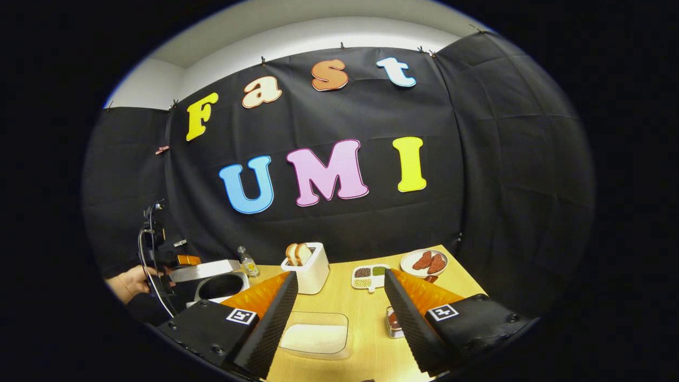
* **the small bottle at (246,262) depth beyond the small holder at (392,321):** 361 mm
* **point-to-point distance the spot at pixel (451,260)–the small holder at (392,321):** 425 mm
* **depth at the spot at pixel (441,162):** 821 mm
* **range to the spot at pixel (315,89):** 772 mm
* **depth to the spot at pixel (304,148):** 820 mm
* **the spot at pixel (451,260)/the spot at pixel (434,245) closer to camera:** the spot at pixel (451,260)
